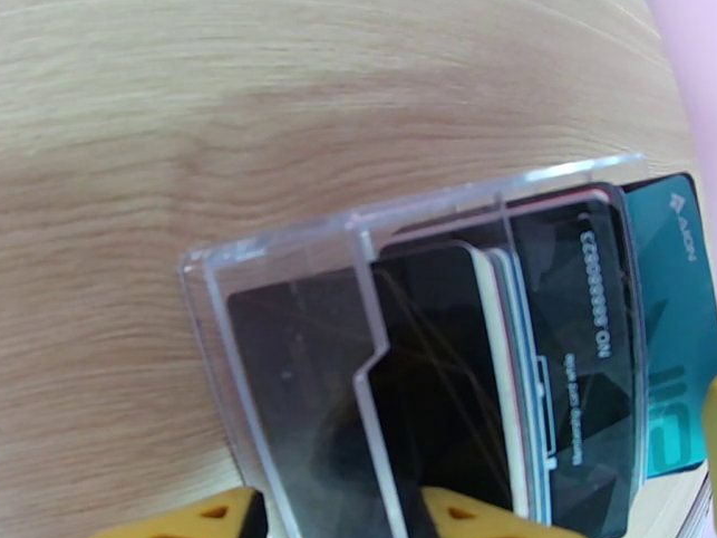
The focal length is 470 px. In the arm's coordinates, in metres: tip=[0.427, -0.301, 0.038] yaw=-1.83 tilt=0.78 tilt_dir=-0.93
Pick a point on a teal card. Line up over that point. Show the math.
Teal card: at (684, 340)
Going straight down, the gripper lands at: (314, 490)
Gap right in the image ≈ 0.082 m
Gap up in the image ≈ 0.032 m
Image right, in the arm's axes = (cos(yaw), sin(yaw)) = (cos(-1.83), sin(-1.83)) = (-0.256, -0.967)
Image up, in the arm's axes = (-sin(yaw), cos(yaw)) = (0.967, -0.256)
Move = gap right · image right + gap up · image up = 0.082 · (-0.256, -0.967) + 0.032 · (0.967, -0.256) = (0.010, -0.087) m
New position = tip + move = (0.427, -0.301) + (0.010, -0.087) = (0.437, -0.388) m
Length of the move = √(0.010² + (-0.087)²) = 0.088 m
Lined up before the move (within 0.02 m)? 0.088 ≥ 0.02, so no
